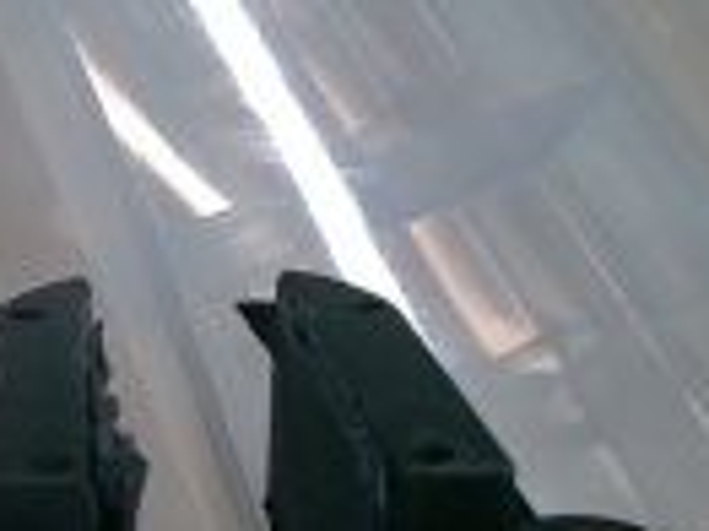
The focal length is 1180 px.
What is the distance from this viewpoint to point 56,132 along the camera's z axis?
34.2cm

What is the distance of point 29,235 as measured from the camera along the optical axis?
323 millimetres

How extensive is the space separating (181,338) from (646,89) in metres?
0.185

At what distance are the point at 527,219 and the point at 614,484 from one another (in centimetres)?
8.3

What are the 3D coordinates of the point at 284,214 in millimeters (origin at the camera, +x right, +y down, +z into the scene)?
(-22, -15, 351)

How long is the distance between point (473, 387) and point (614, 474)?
0.044 m

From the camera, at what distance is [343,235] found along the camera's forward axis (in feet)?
1.159

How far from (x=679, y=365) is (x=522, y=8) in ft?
0.429

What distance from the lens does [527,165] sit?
38.5cm

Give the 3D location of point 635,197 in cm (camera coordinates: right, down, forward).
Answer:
(8.3, -2.1, 39.1)

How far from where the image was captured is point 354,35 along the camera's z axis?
39.2cm

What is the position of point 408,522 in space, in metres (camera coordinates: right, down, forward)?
(0.003, 0.016, 0.076)

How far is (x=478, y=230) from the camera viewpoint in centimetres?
36.9

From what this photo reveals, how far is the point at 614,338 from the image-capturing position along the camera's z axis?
36.4 cm

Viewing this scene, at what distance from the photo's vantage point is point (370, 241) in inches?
14.00

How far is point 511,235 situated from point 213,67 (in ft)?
0.340

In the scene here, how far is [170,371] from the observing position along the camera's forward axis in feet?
1.036
